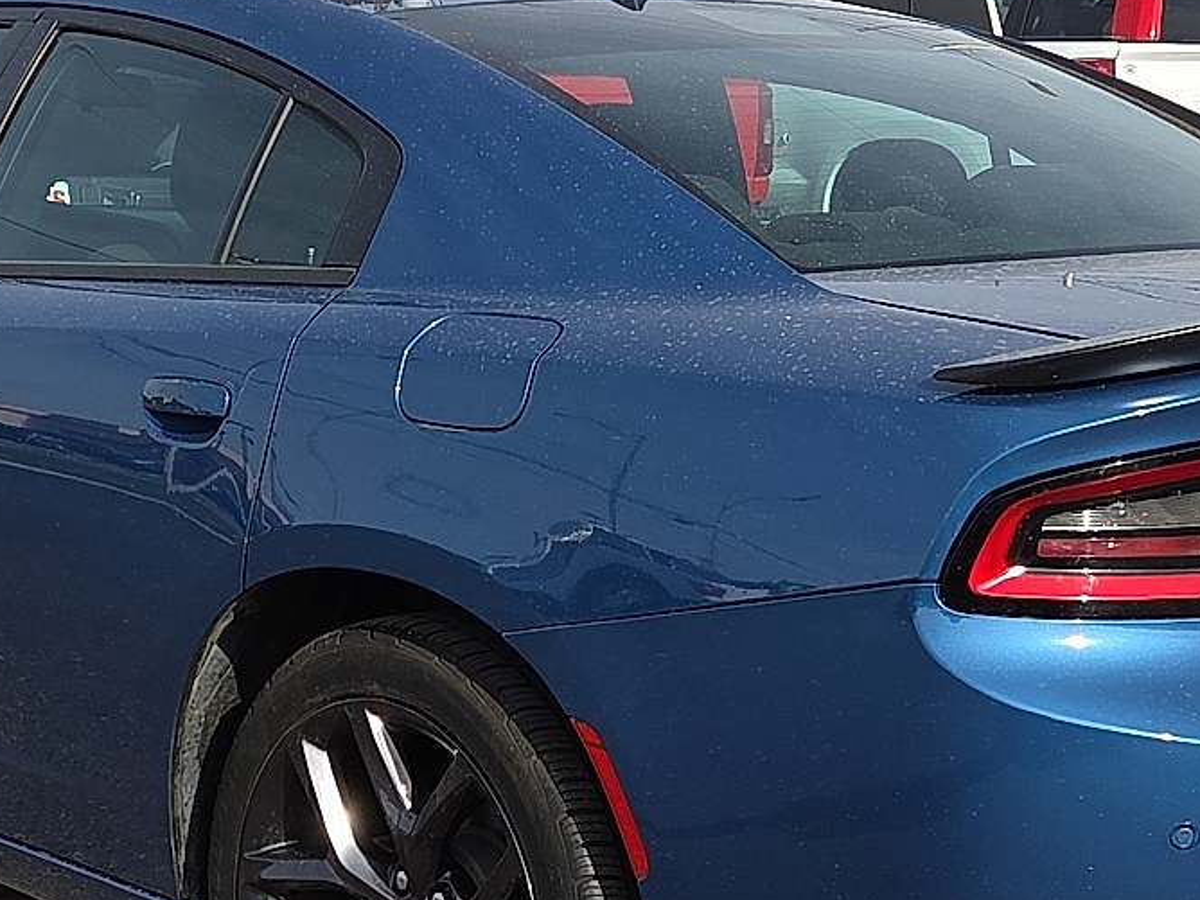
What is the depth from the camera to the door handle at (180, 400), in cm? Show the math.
Edge pixels: (140, 398), (230, 406)
Actual size parallel to the image plane ≈ 10.7 cm
Size in pixels = √((230 - 140)² + (406 - 398)²) = 90 px
Focal length ≈ 2910 px
Depth = focal length × actual size / size in pixels = 2910 × 10.7 / 90 = 346.0 cm
